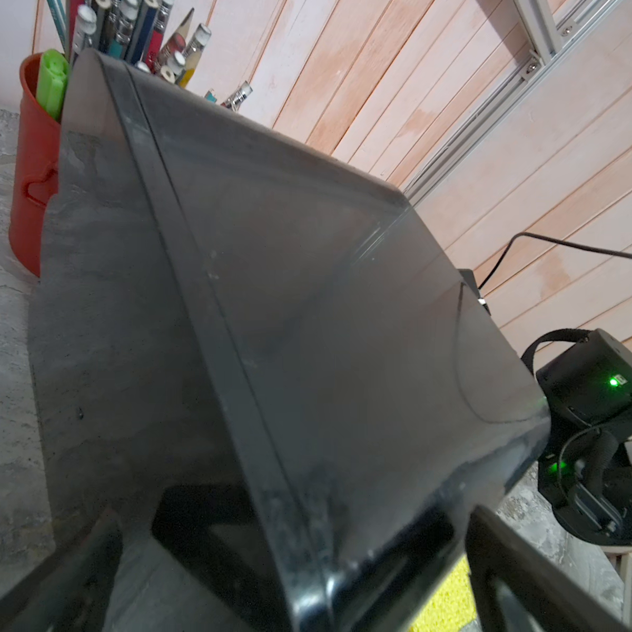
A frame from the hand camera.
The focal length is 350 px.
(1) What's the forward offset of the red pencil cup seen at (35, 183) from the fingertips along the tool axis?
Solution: 0.155 m
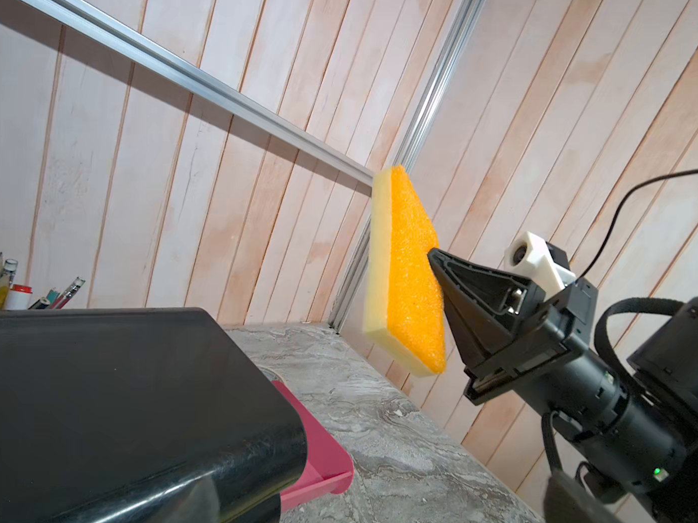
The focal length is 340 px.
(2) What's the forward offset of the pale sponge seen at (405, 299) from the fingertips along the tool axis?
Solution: 0.098 m
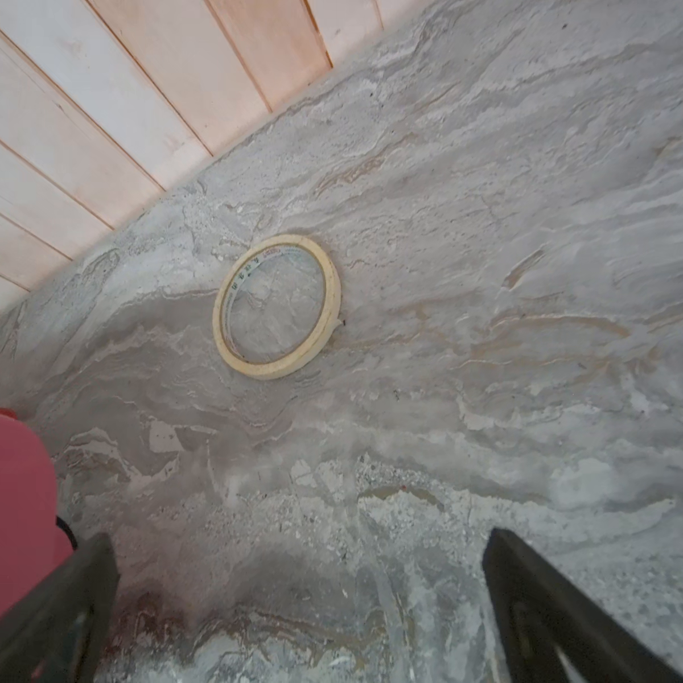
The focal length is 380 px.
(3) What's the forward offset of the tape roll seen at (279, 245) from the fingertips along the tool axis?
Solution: 0.200 m
